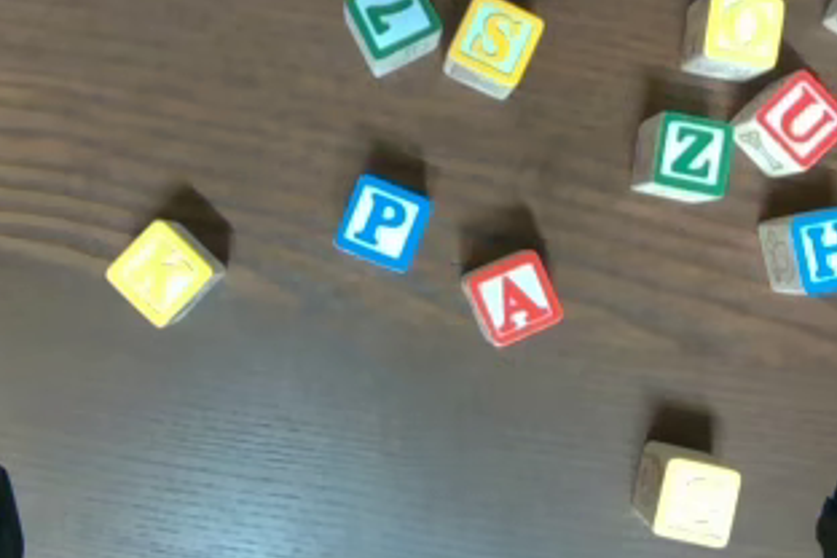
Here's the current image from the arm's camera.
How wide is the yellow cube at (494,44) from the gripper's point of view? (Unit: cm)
Around 3.0 centimetres.

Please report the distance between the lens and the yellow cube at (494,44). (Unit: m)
Around 0.342 metres.

